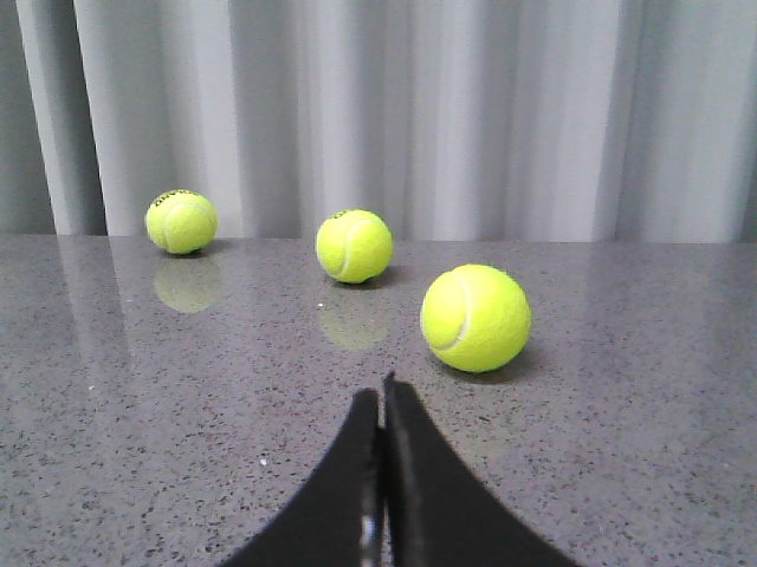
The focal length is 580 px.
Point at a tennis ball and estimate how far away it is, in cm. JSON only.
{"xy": [474, 312], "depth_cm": 33.6}
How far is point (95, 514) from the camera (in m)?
0.251
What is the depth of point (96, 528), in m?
0.242
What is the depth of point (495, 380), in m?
0.354
